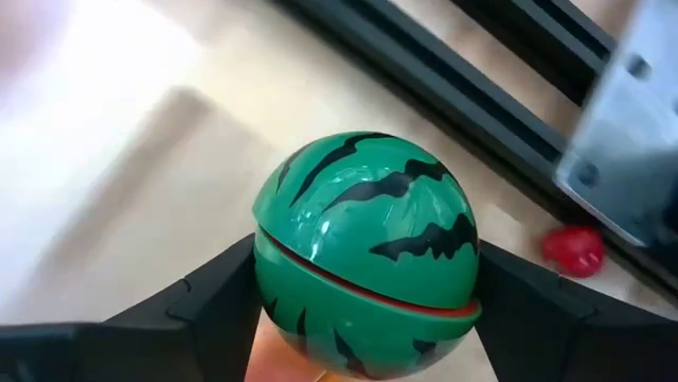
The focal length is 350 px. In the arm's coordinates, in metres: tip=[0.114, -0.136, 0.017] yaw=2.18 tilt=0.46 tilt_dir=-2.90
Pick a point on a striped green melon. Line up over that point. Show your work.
Striped green melon: at (366, 256)
Spot straight below the gripper: (370, 248)
Offset right in the image ≈ -0.010 m
Offset up in the image ≈ 0.002 m
Image right, in the arm's axes = (cos(yaw), sin(yaw)) = (cos(2.18), sin(2.18)) = (-0.572, 0.820)
Image up, in the arm's axes = (-sin(yaw), cos(yaw)) = (-0.820, -0.572)
Move = offset right · image right + offset up · image up = -0.010 · (-0.572, 0.820) + 0.002 · (-0.820, -0.572) = (0.004, -0.009) m
Target = tip + move = (0.114, -0.136) + (0.004, -0.009) = (0.118, -0.145) m
Distance to move = √(0.004² + (-0.009)²) = 0.010 m
Lined up before the move (within 0.02 m)? 0.010 < 0.02, so yes
